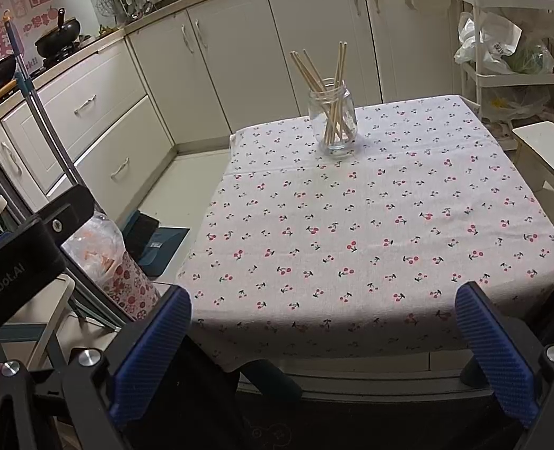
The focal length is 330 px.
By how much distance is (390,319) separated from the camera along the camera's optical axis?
33.2 cm

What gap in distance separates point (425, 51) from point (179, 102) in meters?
1.18

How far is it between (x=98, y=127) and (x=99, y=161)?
152 mm

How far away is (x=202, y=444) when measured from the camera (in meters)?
0.31

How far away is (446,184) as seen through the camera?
1.449 feet

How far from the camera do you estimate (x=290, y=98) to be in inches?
54.47

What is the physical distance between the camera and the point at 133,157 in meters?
1.46

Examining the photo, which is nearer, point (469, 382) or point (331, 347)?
point (331, 347)

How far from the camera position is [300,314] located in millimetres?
366

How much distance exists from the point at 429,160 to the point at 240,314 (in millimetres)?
380

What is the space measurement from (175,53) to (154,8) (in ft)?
1.85

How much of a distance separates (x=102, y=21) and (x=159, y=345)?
232.9 cm

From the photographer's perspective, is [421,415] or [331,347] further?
[421,415]

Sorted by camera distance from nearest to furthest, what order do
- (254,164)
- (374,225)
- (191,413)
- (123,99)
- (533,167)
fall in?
1. (191,413)
2. (374,225)
3. (254,164)
4. (533,167)
5. (123,99)

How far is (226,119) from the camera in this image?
155.0cm

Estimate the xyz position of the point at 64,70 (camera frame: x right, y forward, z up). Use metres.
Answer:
(-0.896, 1.009, 0.588)

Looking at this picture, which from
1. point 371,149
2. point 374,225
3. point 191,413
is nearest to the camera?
point 191,413

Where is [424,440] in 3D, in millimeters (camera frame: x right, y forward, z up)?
(289, 531, -471)

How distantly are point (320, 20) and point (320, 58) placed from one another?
0.545 ft

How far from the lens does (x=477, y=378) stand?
1.755 ft

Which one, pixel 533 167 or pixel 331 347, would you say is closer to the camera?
pixel 331 347

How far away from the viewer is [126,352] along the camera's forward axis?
82 millimetres

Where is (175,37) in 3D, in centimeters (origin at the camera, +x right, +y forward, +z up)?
(-49.8, 126.8, 83.4)
